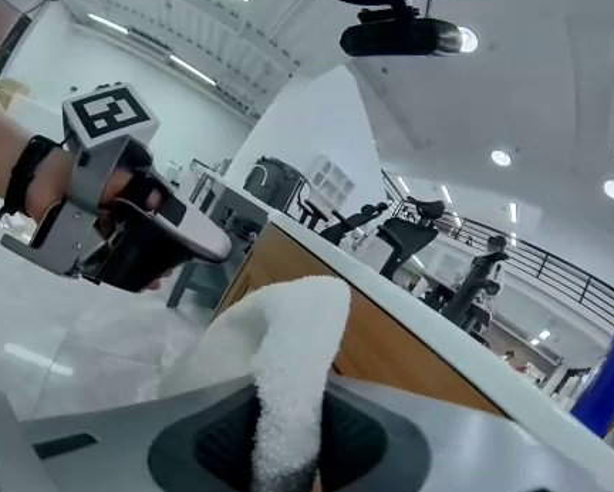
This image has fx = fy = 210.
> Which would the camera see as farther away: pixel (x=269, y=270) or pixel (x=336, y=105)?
pixel (x=336, y=105)
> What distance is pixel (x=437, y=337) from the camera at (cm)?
14.7 centimetres
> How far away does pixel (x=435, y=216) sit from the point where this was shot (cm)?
165.1 centimetres
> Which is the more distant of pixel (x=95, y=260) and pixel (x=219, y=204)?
pixel (x=219, y=204)
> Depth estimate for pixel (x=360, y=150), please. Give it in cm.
437.9 centimetres
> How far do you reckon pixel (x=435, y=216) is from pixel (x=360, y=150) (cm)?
326.2 centimetres
